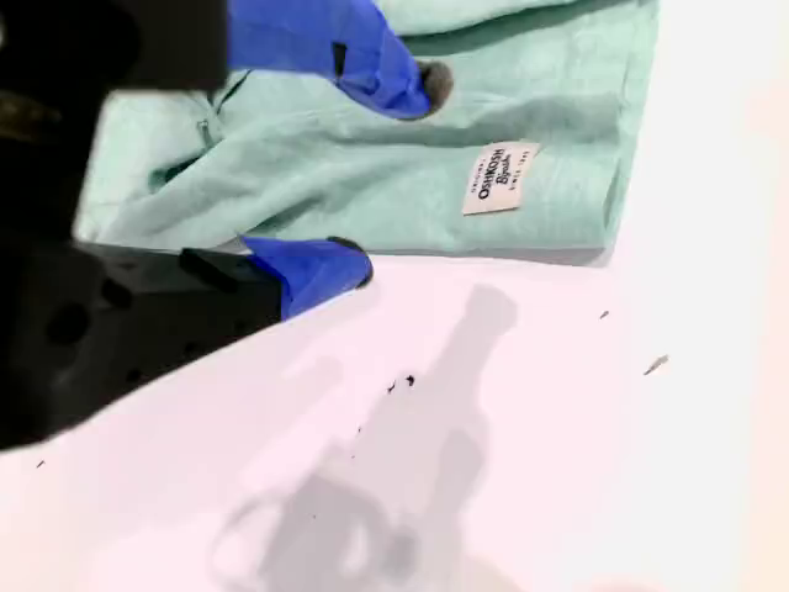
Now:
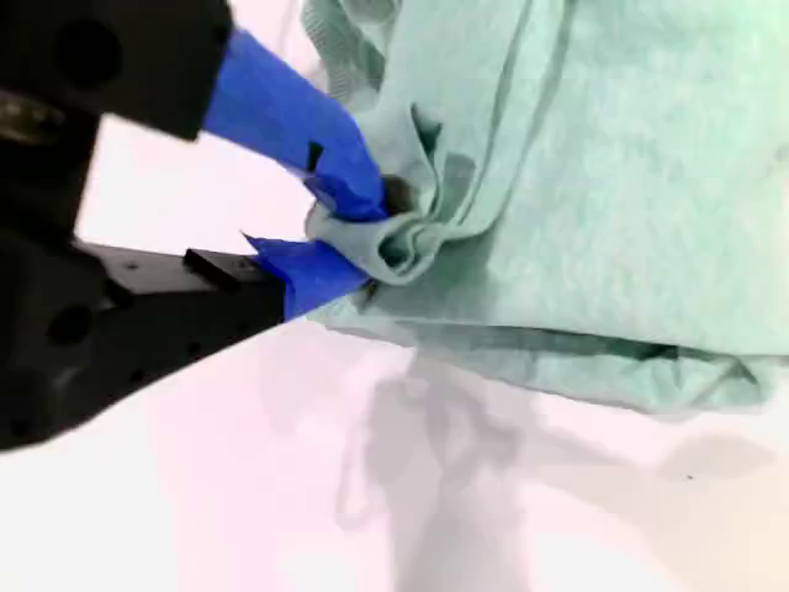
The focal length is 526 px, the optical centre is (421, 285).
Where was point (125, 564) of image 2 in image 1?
out of view
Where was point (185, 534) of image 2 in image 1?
out of view
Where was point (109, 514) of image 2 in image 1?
out of view
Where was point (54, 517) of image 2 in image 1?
out of view
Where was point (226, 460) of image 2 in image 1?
out of view
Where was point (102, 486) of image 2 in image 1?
out of view
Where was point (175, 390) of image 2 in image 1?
out of view
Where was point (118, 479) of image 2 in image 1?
out of view
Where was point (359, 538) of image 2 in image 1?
[63, 459]
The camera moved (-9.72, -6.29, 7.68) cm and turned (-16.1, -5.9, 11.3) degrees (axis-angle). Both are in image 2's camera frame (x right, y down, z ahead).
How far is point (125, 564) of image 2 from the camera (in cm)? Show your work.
Same point in image 1: out of view, so can't triangulate
Estimated depth ≈ 30.0 cm
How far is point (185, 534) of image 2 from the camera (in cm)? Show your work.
Same point in image 1: out of view, so can't triangulate
Estimated depth ≈ 26.2 cm
